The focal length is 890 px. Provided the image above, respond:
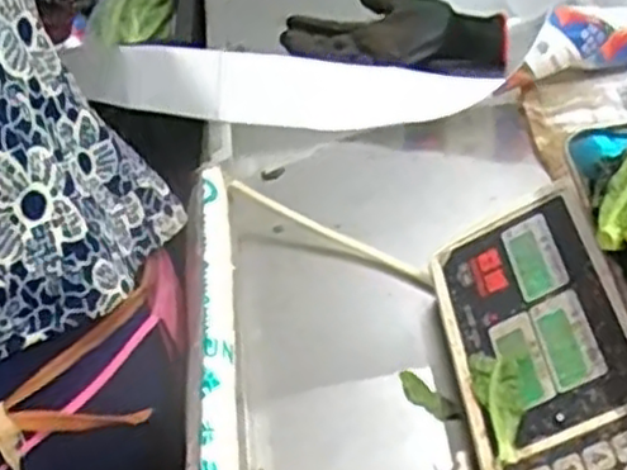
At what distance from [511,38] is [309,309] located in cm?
34.9

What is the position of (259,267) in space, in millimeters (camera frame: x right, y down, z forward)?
(-42, 25, 685)

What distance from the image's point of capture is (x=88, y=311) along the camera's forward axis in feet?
1.725

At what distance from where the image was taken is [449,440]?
0.553 m

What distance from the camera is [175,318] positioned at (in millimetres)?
636

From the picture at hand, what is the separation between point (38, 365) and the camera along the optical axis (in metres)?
0.542

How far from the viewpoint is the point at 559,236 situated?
1.866 ft

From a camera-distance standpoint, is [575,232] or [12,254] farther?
[575,232]

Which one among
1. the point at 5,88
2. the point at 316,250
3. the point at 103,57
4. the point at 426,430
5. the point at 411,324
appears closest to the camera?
the point at 5,88

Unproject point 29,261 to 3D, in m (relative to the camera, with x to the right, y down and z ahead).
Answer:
(-0.161, 0.015, 0.508)

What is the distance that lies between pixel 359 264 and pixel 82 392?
0.221m

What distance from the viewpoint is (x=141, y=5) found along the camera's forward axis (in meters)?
0.931

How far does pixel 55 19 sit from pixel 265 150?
207 millimetres

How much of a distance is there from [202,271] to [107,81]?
0.851 ft

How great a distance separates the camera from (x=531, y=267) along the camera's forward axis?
56.0cm

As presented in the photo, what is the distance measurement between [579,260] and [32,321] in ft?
1.094

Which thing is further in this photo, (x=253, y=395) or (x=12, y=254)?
(x=253, y=395)

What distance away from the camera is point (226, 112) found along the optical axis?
786 millimetres

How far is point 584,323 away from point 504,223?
0.350ft

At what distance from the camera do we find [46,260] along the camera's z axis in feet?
1.680

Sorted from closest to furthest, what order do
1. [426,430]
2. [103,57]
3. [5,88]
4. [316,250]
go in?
[5,88], [426,430], [316,250], [103,57]

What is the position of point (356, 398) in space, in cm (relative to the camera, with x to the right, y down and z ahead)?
(2.9, 10.9, 59.2)
